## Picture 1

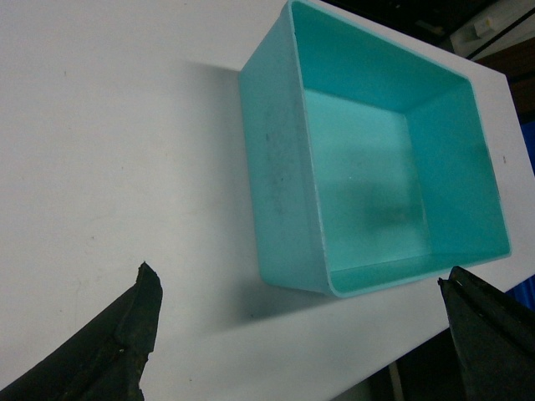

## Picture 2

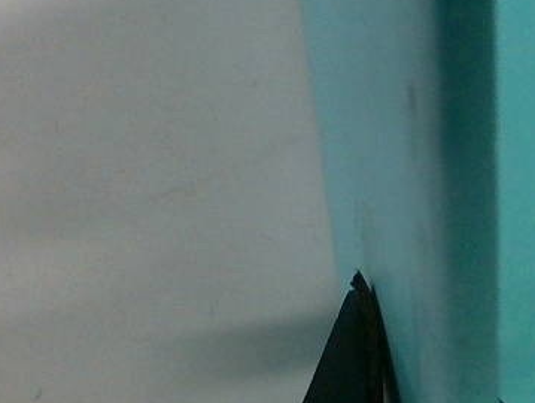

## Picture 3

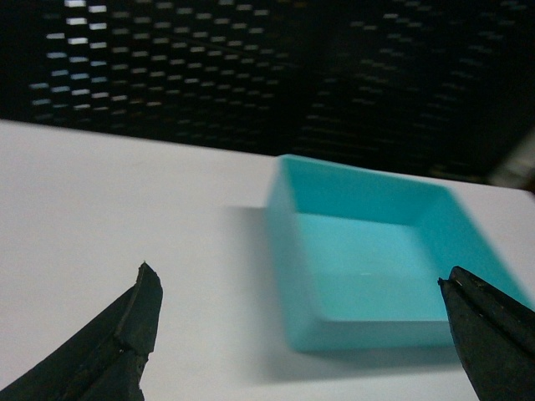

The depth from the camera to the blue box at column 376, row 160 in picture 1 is 446 mm.
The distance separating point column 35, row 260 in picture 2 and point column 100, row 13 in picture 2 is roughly 53 mm.
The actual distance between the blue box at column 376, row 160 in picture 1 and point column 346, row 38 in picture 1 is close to 176 mm.
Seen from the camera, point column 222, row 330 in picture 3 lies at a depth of 346 mm.
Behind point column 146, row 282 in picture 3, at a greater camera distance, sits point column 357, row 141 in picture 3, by 806 mm.
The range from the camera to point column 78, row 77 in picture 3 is 670 mm.
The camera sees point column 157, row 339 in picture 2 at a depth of 141 mm.
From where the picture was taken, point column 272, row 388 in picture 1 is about 285 mm away.
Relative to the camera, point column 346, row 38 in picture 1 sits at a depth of 313 mm.
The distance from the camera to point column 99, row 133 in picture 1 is 251 mm.
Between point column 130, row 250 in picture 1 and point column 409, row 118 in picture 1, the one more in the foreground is point column 130, row 250 in picture 1.
